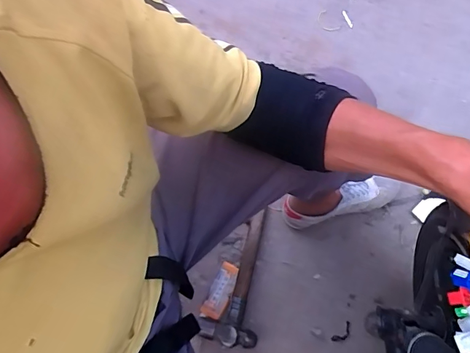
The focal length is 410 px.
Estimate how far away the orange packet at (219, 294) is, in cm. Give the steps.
Endpoints: (234, 264), (208, 319)
Real size ~ 13.3 cm
Size in the image = sqrt((234 - 208)**2 + (319 - 264)**2) = 61 px
Distance = focal length * real size / size in the image = 410 * 13.3 / 61 = 89.4 cm
